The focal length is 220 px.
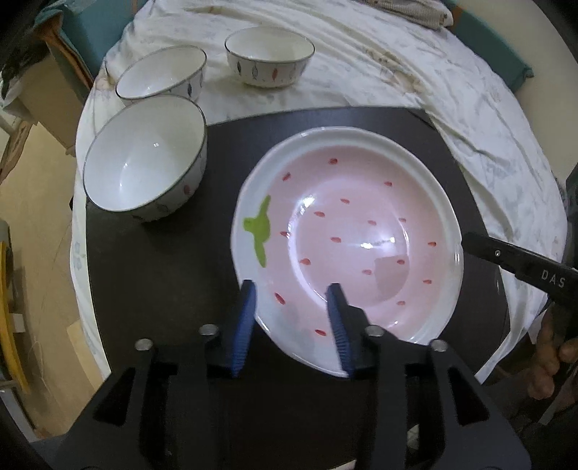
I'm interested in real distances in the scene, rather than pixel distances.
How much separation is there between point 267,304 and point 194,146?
13.7 centimetres

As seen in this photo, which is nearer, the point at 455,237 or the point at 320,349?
the point at 320,349

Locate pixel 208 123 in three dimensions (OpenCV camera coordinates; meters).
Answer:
(-0.090, -0.118, 0.211)

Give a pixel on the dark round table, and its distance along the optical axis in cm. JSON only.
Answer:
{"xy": [152, 289], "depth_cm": 15.9}

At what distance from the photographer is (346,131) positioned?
17.5cm

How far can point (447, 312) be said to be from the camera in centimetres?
14.3

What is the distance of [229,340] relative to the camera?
7.3 cm

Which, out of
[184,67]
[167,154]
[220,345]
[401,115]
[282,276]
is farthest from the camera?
[401,115]

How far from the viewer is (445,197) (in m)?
0.17

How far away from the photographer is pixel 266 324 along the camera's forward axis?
12.2 cm

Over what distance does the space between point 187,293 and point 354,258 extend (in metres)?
0.14

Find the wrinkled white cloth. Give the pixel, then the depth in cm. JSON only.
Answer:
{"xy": [397, 72], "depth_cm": 28.6}

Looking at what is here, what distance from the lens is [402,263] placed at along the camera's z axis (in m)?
0.18

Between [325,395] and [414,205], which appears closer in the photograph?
[325,395]

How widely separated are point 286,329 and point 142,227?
0.503 ft

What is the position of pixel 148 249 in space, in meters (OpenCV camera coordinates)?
(-0.126, 0.015, 0.167)

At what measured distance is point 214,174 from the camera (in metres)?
0.19

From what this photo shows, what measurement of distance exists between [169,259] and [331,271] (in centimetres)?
13.4

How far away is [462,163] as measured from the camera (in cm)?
24.9

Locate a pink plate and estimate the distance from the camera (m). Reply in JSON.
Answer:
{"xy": [361, 224], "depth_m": 0.184}
